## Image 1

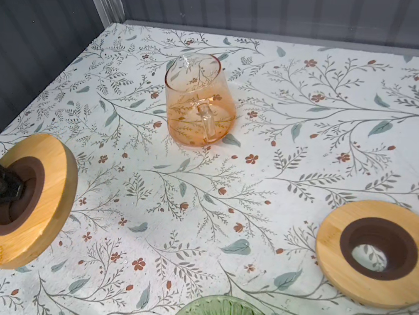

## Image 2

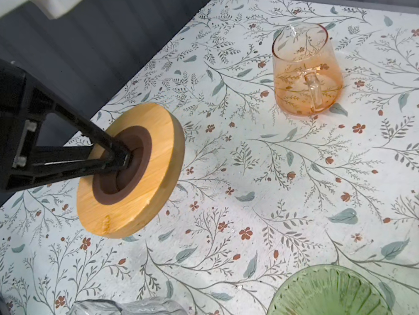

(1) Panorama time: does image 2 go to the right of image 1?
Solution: No.
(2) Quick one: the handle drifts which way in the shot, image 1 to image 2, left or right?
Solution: Right.
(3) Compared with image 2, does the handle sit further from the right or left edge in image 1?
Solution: Right.
